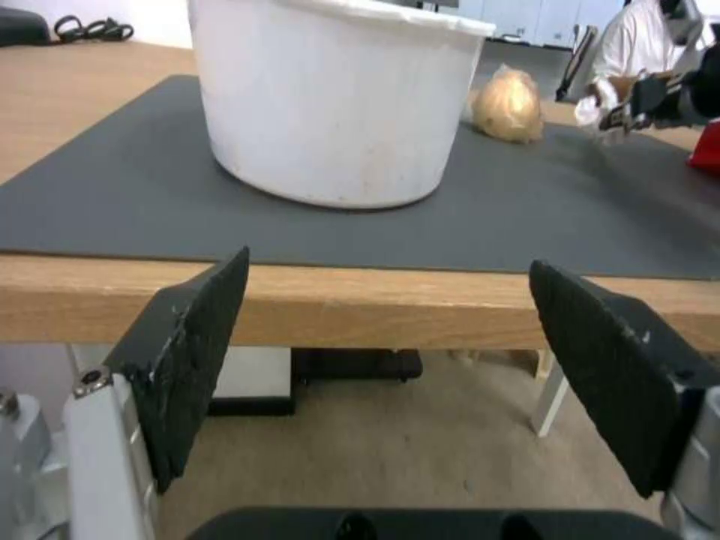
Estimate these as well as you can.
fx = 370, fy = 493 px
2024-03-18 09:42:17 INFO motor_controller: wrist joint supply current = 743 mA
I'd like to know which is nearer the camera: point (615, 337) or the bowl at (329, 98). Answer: point (615, 337)
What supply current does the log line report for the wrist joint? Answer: 743 mA
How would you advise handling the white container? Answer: Grasp it gently by the rim and keep it upright.
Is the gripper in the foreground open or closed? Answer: The gripper is open.
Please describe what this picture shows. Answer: A gripper with two dark fingers faces a wooden table with a dark grey mat, on which stand a large white tub and a tan, rounded item that appears to be wrapped in plastic, while another robotic gripper is visible at the upper right.
